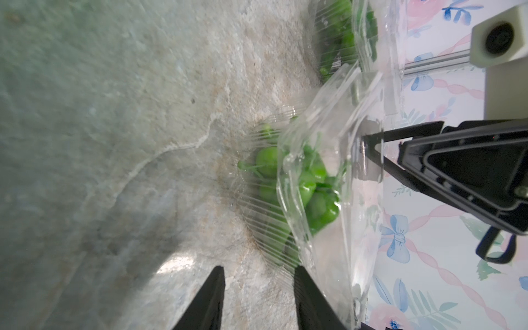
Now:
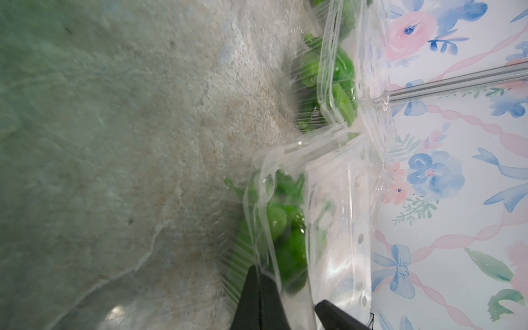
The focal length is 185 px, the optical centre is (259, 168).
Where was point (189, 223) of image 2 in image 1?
[235, 124]
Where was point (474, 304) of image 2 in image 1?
[464, 265]
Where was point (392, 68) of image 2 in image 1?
[403, 39]
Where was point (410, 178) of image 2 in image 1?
hidden
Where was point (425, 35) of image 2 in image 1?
[440, 2]
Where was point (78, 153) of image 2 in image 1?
[156, 19]
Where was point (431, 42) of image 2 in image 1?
[445, 10]
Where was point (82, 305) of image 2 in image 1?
[160, 159]
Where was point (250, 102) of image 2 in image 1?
[283, 27]
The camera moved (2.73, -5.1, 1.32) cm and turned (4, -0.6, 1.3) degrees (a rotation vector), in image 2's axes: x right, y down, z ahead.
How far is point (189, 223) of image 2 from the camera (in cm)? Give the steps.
Match in image 1: (235, 124)
Lens distortion: small
Without the rotation = (235, 124) rotated by (-4, 0.6, -1.3) degrees = (236, 138)
Shift in y = 138 - 223 = -85 px
Pixels from centre = 138 - 168 = -30 px
Depth = (focal length × move down - pixels from centre × move ahead) / shift = (185 × (-5.1) - (-30) × 1.32) / (-85) = (-943.5 - (-39.6)) / (-85) = -903.9 / (-85) = 10.6 cm
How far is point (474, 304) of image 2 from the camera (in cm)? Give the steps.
Match in image 1: (464, 265)
Lens distortion: small, but non-square pixels can throw off triangulation
Depth by eye ≈ 46.7 cm
